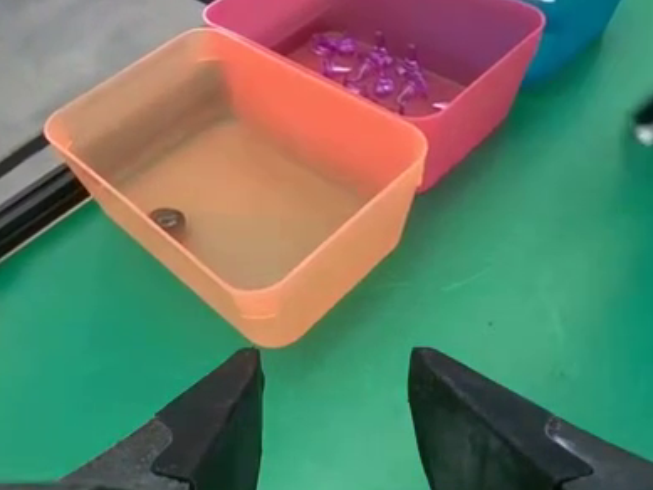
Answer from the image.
camera range to the orange bin at (247, 192): 36.5 cm
required lateral move for the orange bin at (247, 192): left
